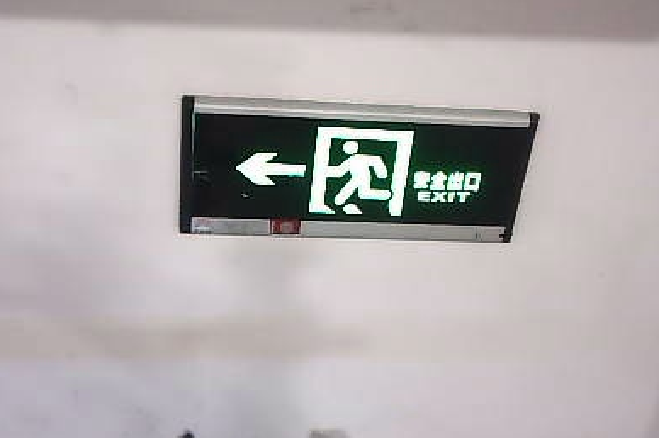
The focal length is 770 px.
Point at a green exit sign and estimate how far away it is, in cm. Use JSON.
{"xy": [269, 167], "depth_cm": 79.1}
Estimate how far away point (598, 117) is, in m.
0.795
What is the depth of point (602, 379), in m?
0.997
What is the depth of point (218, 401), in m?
0.947
